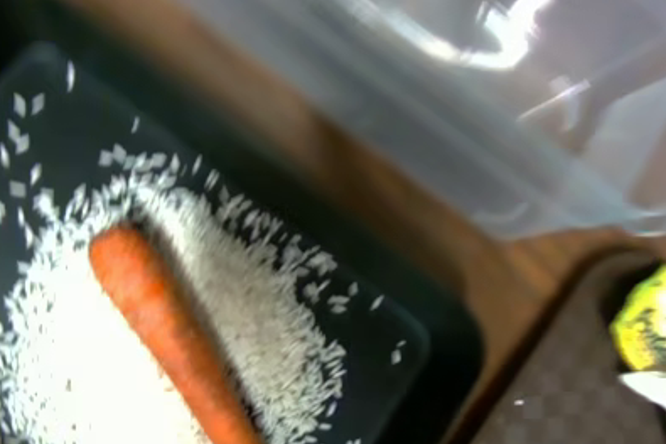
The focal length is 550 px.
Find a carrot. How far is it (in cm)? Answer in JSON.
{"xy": [139, 282], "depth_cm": 22.9}
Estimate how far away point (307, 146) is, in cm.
28.2
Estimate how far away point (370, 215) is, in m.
0.286
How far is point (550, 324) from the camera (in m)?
0.301
